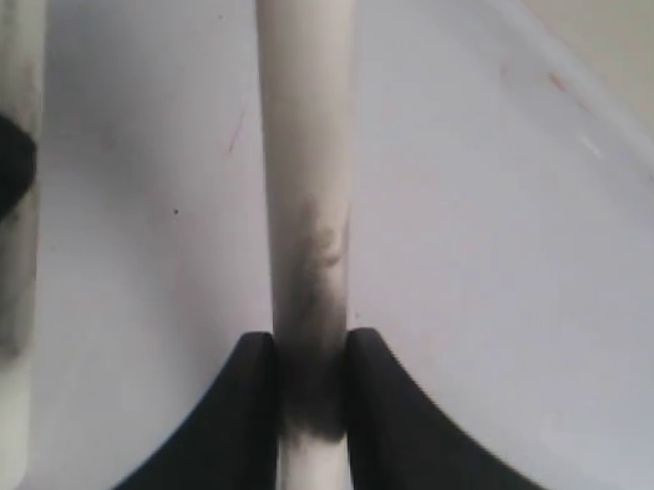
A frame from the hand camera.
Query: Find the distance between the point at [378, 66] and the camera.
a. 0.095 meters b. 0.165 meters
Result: b
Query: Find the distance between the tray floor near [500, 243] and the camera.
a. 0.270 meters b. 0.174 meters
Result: b
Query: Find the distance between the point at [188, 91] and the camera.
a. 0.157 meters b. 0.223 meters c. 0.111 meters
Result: a
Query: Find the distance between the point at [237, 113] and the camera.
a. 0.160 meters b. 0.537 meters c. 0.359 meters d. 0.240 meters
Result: a
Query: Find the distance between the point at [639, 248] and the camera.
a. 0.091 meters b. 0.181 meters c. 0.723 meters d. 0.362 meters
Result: b
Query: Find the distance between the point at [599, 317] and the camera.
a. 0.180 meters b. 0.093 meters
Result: a
